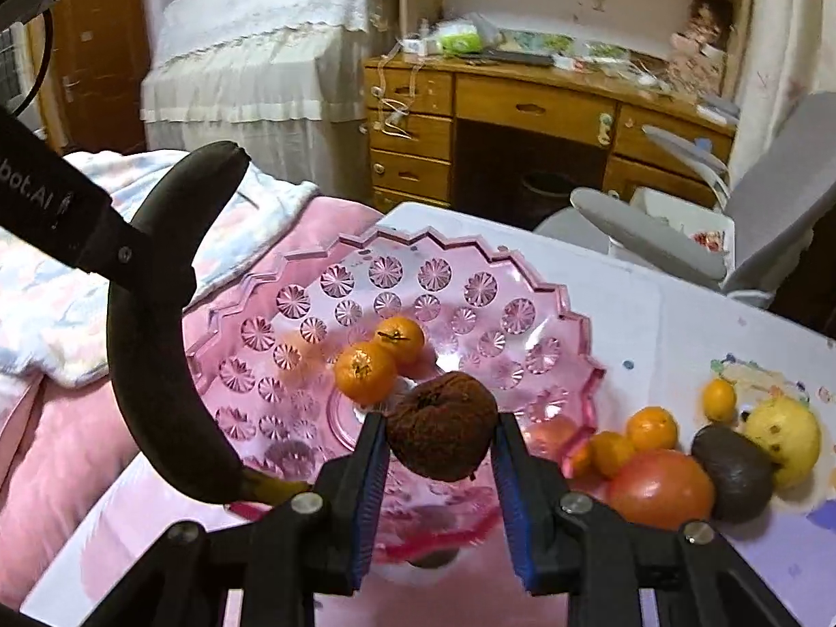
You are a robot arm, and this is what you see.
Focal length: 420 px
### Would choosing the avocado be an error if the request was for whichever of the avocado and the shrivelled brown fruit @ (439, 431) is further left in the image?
yes

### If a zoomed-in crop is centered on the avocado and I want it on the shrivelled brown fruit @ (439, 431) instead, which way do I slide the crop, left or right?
left

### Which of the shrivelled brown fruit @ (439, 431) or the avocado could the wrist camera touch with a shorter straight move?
the shrivelled brown fruit

